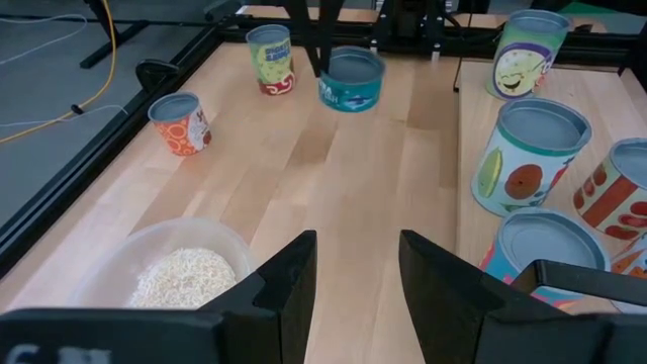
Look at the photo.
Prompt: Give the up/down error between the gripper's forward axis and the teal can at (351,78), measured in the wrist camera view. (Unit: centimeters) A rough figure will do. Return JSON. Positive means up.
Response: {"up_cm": 4}

